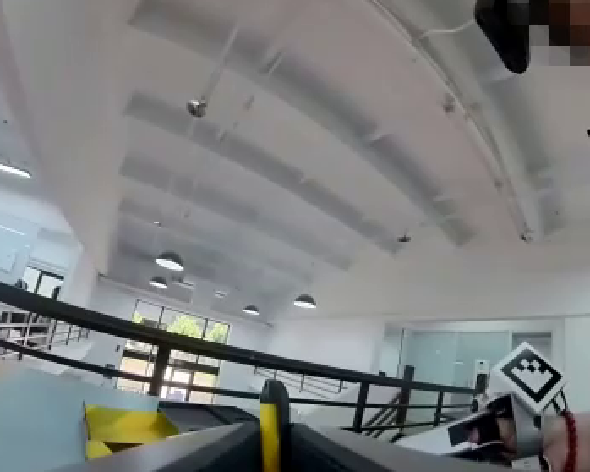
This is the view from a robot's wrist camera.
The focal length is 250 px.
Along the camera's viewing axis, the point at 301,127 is 3.25 metres out.
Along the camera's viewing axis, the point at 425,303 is 4.54 metres out.
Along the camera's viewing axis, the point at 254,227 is 5.17 metres out.
